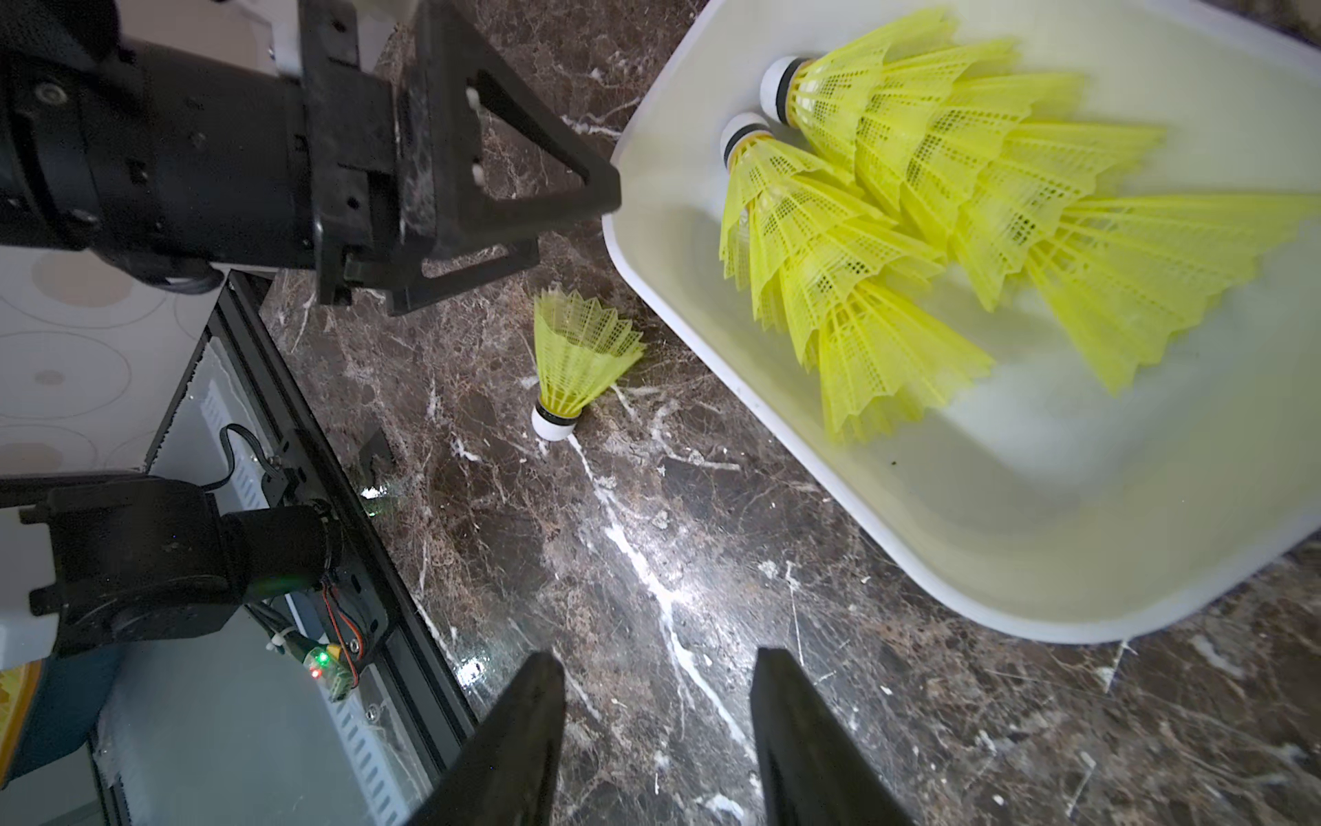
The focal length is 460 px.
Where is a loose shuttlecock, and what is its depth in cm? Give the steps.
Pixel: (579, 358)
Edges: (536, 363), (633, 365)
Apparent size = √((633 − 536)² + (365 − 363)²) = 97 px
Physical size ≈ 6.0 cm
Distance = focal length × physical size ÷ apparent size = 460 × 6.0 ÷ 97 = 28.5 cm
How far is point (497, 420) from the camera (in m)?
0.318
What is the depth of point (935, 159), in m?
0.166
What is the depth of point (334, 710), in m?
0.370
